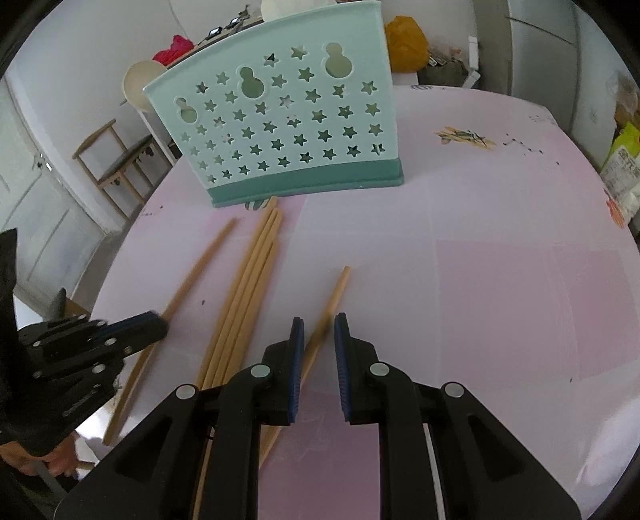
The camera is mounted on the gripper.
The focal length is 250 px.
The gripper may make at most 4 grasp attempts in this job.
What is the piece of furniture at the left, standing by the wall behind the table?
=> A wooden chair
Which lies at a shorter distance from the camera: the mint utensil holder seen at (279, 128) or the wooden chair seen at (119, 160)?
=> the mint utensil holder
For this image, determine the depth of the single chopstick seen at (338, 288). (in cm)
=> approximately 14.2cm
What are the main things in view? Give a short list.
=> Basket, wooden sticks, table, chair, door, black gripper
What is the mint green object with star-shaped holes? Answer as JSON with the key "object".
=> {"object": "plastic basket"}
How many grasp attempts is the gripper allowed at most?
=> 4 attempts
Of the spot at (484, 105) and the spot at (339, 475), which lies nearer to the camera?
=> the spot at (339, 475)
